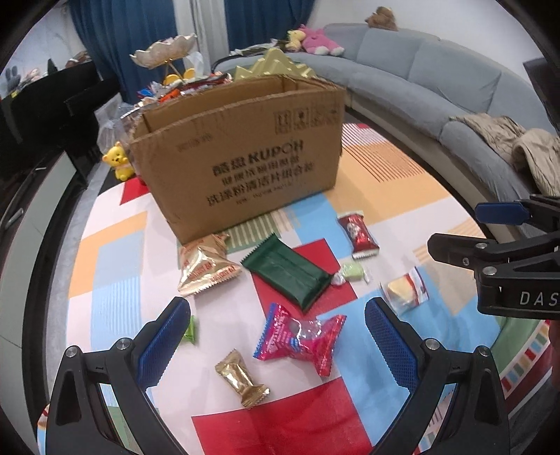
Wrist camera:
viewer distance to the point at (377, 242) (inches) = 10
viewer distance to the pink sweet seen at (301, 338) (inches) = 6
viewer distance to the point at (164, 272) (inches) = 10
